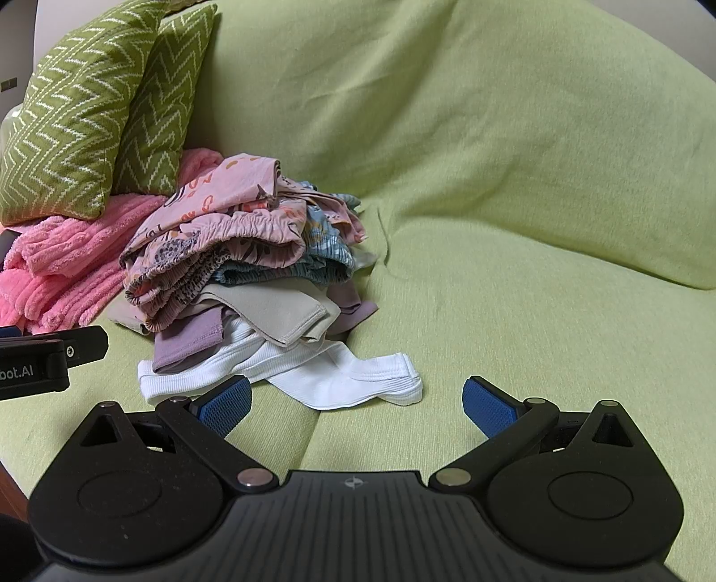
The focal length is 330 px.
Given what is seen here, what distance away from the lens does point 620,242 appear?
0.386 m

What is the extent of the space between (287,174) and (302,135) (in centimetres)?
7.2

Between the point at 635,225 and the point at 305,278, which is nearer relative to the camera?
the point at 305,278

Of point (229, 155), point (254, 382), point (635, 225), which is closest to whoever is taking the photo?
point (254, 382)

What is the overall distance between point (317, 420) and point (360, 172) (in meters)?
0.407

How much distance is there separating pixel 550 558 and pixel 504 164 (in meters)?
0.477

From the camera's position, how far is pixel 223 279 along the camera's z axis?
9.67 inches

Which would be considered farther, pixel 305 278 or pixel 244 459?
pixel 305 278

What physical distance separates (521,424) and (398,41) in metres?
0.481

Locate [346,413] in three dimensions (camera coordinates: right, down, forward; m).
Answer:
(-0.010, 0.077, 0.239)

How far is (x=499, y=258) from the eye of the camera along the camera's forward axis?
40.6 cm

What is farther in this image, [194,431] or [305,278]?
[305,278]

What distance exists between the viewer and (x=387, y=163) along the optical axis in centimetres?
49.0

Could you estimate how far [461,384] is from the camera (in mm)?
254

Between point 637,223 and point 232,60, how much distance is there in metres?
0.665

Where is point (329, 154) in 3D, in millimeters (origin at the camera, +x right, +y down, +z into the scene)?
(-47, -243, 486)

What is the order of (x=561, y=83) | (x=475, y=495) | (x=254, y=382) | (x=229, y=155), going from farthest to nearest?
(x=229, y=155) → (x=561, y=83) → (x=254, y=382) → (x=475, y=495)

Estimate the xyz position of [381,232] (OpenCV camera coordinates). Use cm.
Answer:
(3.3, -11.3, 48.3)

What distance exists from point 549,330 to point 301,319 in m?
0.236

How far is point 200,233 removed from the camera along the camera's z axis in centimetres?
23.3

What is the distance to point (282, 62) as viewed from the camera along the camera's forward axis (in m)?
0.390

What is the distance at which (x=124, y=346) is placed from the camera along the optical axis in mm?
265

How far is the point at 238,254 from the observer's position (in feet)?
0.803
